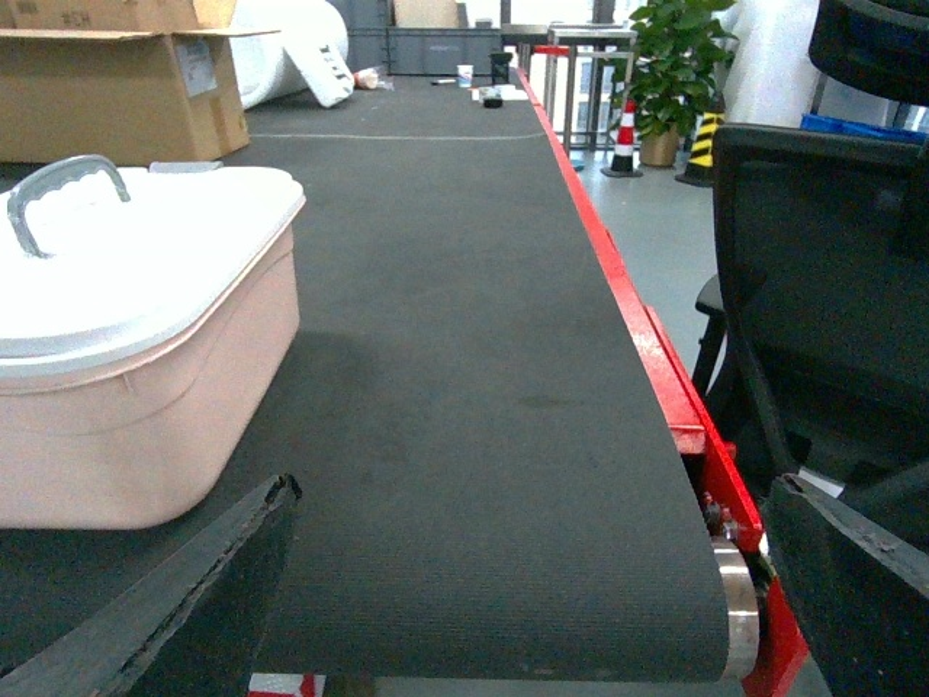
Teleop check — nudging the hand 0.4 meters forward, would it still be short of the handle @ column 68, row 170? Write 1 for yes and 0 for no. 0
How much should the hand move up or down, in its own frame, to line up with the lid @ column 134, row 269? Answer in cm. Down 4.9 centimeters.
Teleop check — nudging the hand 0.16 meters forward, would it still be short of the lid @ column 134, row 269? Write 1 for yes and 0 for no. 1
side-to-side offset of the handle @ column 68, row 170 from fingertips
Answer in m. Left 0.283 meters.
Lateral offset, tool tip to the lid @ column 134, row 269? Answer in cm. Left 20.4 centimeters.
